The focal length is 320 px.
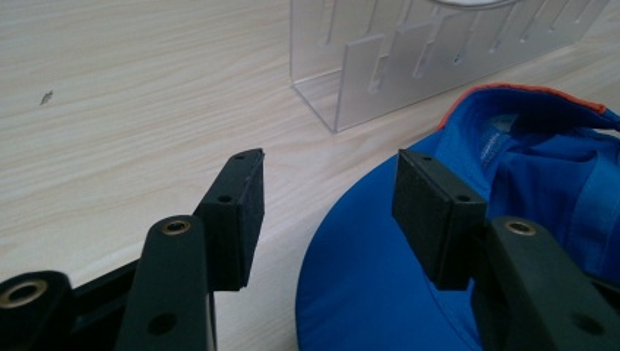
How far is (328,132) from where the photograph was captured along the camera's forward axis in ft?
0.73

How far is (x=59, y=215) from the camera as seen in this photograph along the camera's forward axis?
0.17m

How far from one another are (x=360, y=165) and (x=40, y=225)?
0.608 ft

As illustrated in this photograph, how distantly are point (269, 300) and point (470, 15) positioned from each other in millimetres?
208

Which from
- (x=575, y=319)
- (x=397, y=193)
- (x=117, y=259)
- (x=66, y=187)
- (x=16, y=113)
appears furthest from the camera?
(x=16, y=113)

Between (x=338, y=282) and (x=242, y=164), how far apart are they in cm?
7.0

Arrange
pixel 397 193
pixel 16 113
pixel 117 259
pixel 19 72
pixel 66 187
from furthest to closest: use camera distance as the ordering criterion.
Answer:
pixel 19 72, pixel 16 113, pixel 66 187, pixel 117 259, pixel 397 193

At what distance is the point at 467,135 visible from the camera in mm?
170

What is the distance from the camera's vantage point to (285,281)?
157 mm

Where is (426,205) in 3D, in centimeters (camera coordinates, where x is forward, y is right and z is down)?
(8.7, 3.3, 0.8)

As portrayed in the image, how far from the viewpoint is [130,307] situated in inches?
2.00

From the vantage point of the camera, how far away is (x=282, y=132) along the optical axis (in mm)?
221

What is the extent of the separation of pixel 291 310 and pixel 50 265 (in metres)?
0.12

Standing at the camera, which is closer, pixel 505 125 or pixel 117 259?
pixel 117 259

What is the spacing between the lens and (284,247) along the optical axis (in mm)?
168

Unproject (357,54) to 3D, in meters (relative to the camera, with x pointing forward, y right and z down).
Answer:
(0.175, 0.027, -0.067)

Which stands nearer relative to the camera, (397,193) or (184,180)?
(397,193)

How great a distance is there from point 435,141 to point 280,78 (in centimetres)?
14.6

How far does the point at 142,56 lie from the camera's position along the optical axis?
0.27m

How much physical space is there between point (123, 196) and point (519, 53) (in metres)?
0.33

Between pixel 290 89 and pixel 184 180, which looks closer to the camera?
pixel 184 180

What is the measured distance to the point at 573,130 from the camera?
0.623 ft

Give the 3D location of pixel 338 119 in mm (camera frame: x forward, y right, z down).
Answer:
(209, 20, -37)
